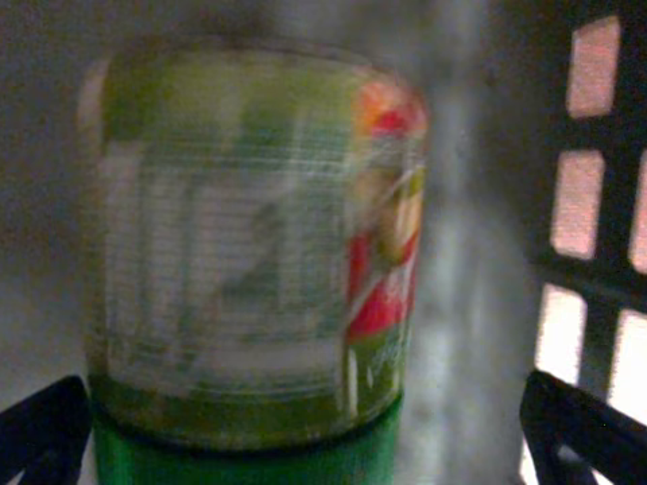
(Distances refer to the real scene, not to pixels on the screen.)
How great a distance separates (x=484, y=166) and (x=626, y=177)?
39 mm

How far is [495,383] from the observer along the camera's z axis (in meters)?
0.142

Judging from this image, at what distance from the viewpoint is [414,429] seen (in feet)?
0.487

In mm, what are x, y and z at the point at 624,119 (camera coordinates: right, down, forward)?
(69, -28, 102)

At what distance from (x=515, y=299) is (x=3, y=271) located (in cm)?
15.0

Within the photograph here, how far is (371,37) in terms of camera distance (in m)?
0.124

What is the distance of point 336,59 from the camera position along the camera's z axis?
124 mm

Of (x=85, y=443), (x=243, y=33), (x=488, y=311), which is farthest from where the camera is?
(x=488, y=311)

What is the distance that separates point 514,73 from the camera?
127mm

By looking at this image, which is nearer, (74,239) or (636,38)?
(636,38)

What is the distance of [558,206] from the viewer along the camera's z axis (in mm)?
121

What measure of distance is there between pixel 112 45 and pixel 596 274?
138mm

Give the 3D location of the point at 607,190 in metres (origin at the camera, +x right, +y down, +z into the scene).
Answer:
(0.069, -0.013, 0.108)

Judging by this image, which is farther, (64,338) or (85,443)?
(64,338)

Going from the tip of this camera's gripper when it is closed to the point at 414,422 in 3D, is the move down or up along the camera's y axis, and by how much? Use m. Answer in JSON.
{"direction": "down", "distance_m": 0.027}

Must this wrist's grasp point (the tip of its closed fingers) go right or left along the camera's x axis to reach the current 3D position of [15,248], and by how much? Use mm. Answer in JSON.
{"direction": "left", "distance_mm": 82}

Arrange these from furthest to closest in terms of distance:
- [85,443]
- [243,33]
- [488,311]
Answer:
[488,311], [243,33], [85,443]

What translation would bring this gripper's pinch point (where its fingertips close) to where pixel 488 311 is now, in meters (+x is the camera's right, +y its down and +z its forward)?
(0.057, -0.012, 0.046)

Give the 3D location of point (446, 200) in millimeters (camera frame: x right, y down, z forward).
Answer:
(38, -13, 137)

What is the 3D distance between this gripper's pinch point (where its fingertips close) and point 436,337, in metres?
0.064

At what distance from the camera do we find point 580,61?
112 millimetres

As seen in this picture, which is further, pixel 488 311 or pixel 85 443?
pixel 488 311

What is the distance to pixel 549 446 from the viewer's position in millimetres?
85

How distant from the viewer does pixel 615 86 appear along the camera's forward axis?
0.104 meters

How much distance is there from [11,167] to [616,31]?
6.11 inches

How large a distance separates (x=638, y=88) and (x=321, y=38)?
78mm
